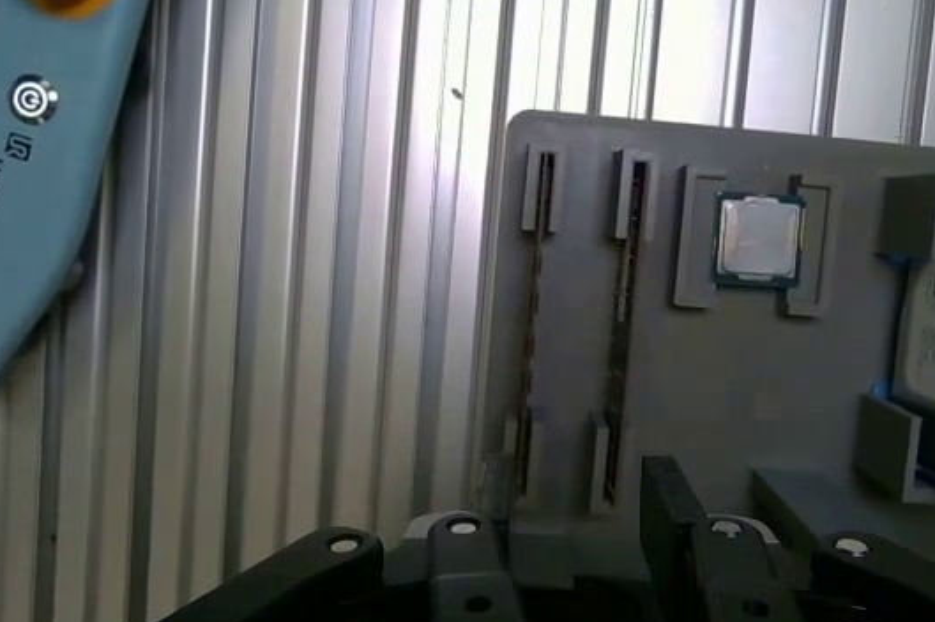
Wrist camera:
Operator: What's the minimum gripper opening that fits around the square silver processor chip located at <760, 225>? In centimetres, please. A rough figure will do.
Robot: 3 cm.
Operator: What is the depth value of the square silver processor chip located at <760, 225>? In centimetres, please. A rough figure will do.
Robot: 28 cm.
